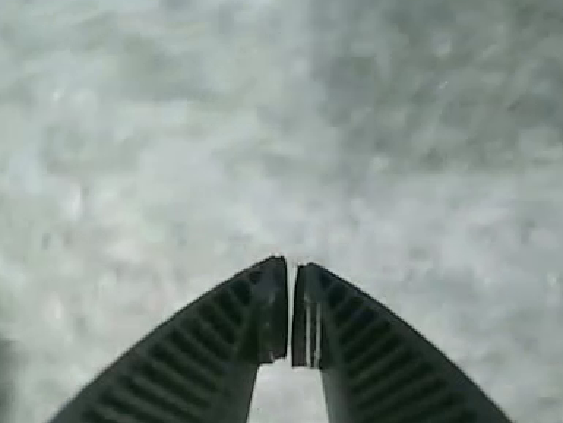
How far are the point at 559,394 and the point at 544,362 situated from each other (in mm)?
10

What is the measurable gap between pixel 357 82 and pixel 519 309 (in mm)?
65

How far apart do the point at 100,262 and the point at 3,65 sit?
0.155 feet

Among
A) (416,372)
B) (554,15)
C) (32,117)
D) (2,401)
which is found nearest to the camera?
(416,372)

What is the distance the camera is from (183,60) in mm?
133

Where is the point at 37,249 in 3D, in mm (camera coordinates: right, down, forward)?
(-55, 8, 156)

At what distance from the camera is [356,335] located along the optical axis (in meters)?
0.109

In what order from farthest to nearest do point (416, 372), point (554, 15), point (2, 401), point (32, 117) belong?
1. point (2, 401)
2. point (32, 117)
3. point (554, 15)
4. point (416, 372)

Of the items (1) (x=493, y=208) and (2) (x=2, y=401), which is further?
(2) (x=2, y=401)

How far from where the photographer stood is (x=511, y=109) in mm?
130

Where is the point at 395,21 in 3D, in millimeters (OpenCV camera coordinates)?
(22, -37, 125)

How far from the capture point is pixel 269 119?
0.136 m

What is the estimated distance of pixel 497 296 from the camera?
0.486 feet

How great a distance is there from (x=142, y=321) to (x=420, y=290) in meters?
0.066

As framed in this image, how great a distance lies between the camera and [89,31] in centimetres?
13.3

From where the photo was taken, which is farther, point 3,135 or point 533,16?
point 3,135

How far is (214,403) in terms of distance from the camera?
9.5cm

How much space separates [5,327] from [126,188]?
4.9cm

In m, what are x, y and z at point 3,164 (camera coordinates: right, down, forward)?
(-0.059, -0.010, 0.148)

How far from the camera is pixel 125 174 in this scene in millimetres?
146

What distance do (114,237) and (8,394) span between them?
5.6 cm

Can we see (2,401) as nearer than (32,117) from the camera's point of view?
No

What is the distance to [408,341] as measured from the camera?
10.6 centimetres
